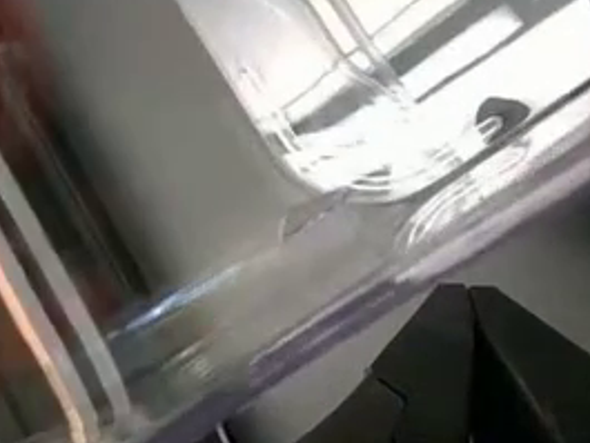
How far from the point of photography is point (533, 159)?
0.125 metres

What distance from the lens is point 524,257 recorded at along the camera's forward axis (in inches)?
5.15

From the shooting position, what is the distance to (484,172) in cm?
13.1

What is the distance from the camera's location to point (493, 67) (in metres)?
0.125

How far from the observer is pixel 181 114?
0.166 meters

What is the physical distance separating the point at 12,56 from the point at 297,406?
0.360 ft

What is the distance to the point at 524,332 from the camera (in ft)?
0.279

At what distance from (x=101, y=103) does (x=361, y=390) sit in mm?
125

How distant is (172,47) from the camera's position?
16.2 centimetres

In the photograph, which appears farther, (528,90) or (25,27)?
(25,27)

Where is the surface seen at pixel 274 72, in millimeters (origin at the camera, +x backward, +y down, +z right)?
(-150, -31, -4)

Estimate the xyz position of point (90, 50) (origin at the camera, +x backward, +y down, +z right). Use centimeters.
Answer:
(-17.5, -4.0, -4.7)

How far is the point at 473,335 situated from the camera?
0.086 meters

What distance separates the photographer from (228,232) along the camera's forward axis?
0.548ft

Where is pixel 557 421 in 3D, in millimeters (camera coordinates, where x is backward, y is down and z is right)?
(-64, 18, 24)

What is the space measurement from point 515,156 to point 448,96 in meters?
0.017

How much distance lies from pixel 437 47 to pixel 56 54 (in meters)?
0.097

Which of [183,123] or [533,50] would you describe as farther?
[183,123]

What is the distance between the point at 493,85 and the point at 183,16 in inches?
2.78

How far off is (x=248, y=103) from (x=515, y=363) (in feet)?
0.311
